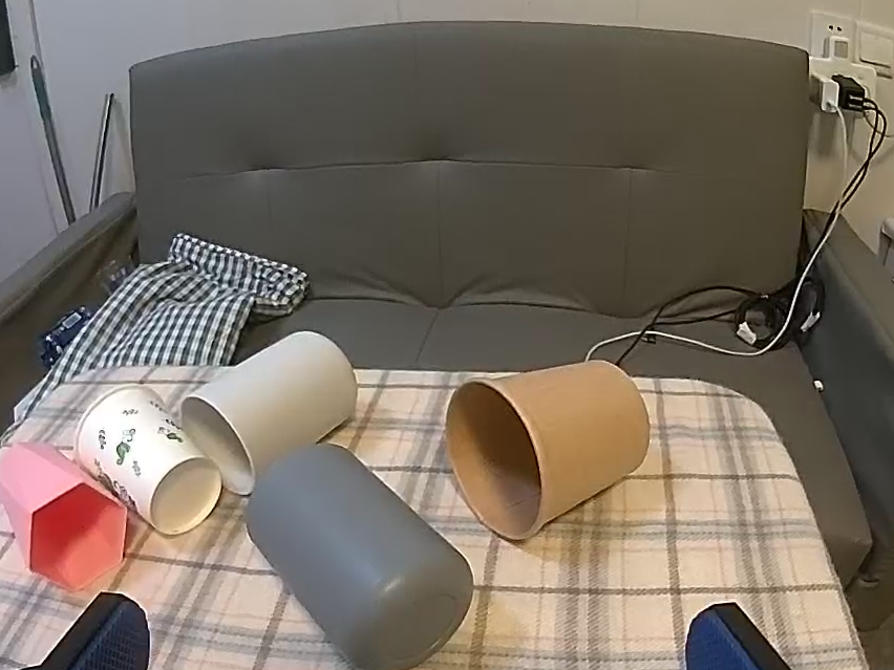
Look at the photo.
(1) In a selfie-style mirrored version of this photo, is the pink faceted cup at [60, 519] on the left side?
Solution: no
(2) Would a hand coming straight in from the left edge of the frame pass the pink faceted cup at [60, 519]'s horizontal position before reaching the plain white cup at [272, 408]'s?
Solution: yes
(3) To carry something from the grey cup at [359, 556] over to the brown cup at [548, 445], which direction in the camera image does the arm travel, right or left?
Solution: right
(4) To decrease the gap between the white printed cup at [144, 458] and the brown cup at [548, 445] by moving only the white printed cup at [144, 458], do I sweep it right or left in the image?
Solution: right
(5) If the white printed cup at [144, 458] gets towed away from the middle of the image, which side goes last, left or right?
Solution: right
